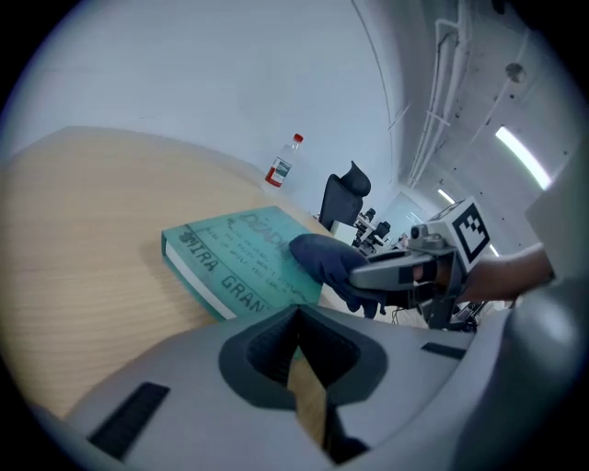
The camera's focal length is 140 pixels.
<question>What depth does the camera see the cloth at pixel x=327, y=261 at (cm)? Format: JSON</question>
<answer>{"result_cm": 16.6}</answer>
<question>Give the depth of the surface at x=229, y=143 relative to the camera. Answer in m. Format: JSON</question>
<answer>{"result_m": 0.628}</answer>
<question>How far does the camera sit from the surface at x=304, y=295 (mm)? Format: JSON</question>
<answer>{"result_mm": 149}</answer>
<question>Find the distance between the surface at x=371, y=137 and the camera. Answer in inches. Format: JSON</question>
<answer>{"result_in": 51.9}</answer>
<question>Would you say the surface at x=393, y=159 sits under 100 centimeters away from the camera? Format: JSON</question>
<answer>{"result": false}</answer>
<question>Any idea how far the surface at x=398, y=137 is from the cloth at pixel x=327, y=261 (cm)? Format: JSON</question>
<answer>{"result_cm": 273.6}</answer>
